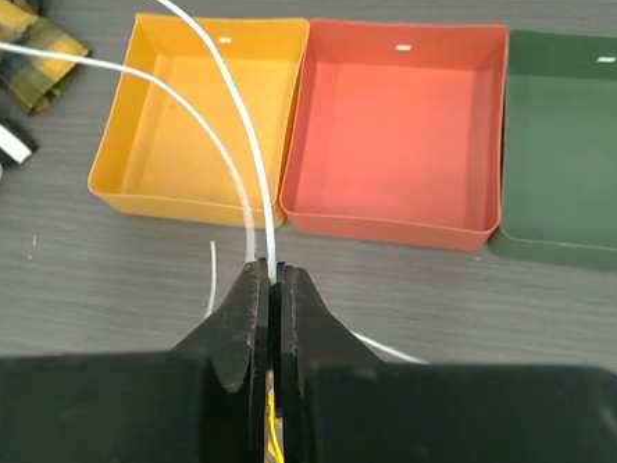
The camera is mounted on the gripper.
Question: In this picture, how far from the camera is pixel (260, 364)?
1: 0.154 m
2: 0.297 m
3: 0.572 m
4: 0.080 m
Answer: 4

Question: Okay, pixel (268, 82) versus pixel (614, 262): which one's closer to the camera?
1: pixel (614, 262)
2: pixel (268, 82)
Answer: 1

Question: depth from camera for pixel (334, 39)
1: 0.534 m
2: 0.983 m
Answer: 1

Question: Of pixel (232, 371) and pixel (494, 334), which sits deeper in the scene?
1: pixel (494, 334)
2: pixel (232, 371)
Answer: 1

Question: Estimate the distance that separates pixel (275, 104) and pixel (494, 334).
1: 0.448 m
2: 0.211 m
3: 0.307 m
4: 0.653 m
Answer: 3

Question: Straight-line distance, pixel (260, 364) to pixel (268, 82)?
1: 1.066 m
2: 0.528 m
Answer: 2

